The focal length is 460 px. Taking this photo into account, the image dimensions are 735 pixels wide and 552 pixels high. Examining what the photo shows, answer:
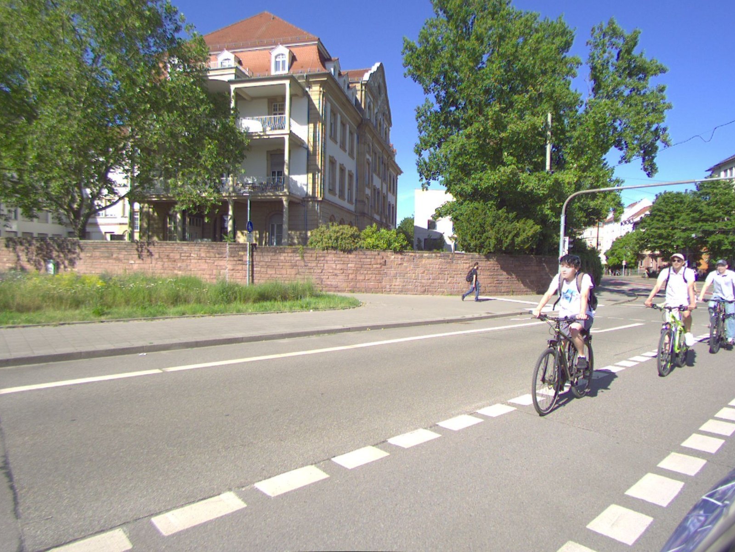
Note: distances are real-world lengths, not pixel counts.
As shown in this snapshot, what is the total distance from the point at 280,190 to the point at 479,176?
1447 cm

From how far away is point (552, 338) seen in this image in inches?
211

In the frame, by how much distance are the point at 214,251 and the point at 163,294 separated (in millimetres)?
10487

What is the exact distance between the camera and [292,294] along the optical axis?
15.9 m

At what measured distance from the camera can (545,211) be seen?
2541 centimetres

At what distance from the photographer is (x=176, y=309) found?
11906 mm

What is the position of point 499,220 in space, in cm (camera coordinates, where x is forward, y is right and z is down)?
(2556, 732, -299)

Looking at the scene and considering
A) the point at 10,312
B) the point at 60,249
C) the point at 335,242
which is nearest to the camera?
the point at 10,312

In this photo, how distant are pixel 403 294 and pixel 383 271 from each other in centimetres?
166

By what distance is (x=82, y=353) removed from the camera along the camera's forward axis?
7557 millimetres

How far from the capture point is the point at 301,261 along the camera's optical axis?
2313cm

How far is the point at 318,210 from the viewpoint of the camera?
3530 cm

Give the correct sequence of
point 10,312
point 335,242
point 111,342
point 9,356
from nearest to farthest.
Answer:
point 9,356
point 111,342
point 10,312
point 335,242

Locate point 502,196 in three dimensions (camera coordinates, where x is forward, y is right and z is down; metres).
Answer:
(25.98, 7.62, -4.33)

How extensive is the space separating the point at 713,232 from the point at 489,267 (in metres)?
62.4

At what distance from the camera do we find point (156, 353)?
8.04 m

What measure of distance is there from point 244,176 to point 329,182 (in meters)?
6.91

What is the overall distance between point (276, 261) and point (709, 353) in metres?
18.1

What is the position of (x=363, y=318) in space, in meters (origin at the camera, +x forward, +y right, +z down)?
(13.10, -0.11, 1.16)

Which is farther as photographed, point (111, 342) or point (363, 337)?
point (363, 337)

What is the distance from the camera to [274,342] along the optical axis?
31.1 ft

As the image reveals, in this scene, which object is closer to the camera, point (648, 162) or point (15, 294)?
point (15, 294)
